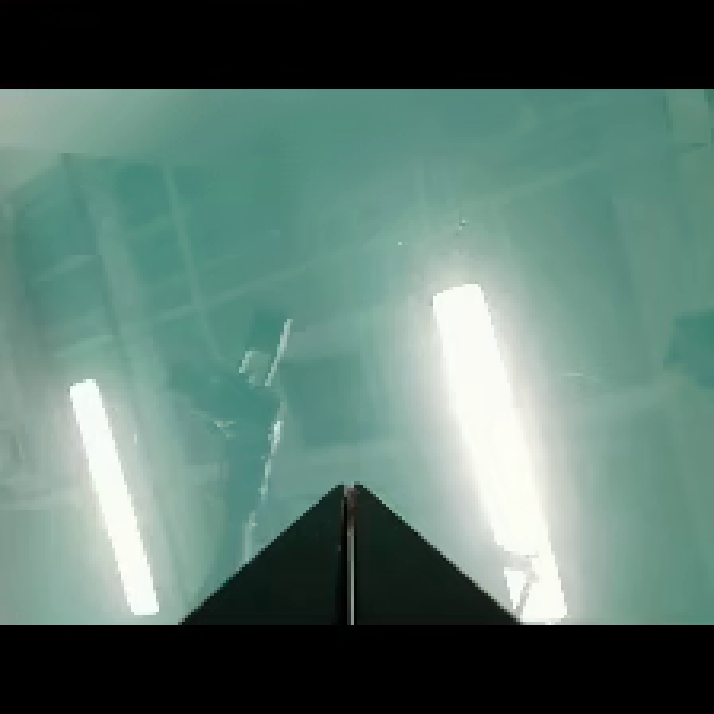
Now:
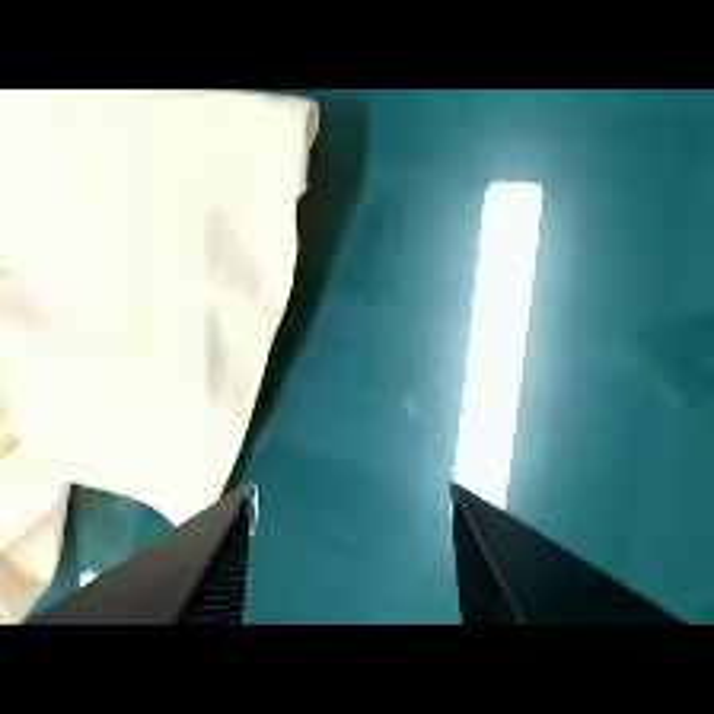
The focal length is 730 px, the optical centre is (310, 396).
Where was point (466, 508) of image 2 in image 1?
on the gripper
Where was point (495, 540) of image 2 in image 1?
on the gripper
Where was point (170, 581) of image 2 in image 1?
on the gripper
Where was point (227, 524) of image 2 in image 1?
on the gripper
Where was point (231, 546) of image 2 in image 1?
on the gripper
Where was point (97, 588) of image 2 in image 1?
on the gripper
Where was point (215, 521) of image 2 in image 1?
on the gripper
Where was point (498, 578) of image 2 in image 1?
on the gripper
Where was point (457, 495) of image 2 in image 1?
on the gripper
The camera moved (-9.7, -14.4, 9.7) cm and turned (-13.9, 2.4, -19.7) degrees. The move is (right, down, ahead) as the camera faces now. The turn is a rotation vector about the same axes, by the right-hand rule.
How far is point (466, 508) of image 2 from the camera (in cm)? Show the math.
Same point in image 1: it moves with the camera, so can't triangulate
Depth: about 14.8 cm
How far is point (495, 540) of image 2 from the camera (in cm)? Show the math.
Same point in image 1: it moves with the camera, so can't triangulate
Depth: about 13.2 cm
